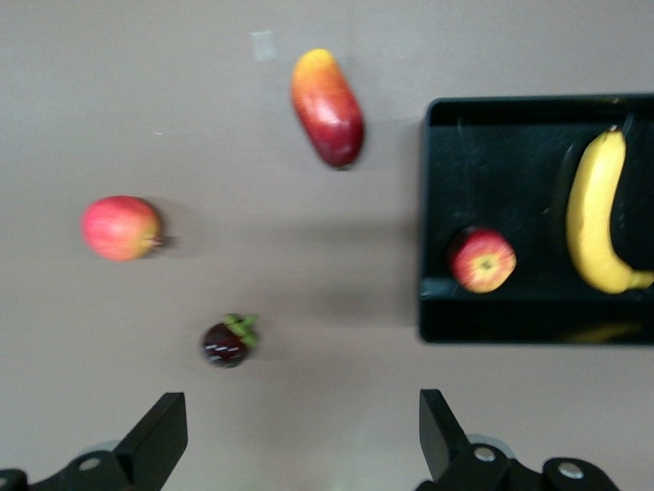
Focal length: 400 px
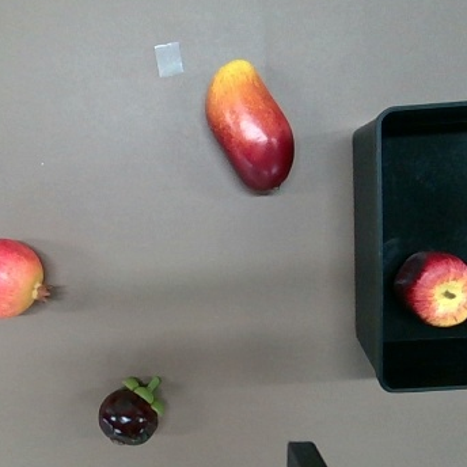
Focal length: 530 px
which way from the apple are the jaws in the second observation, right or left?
Left
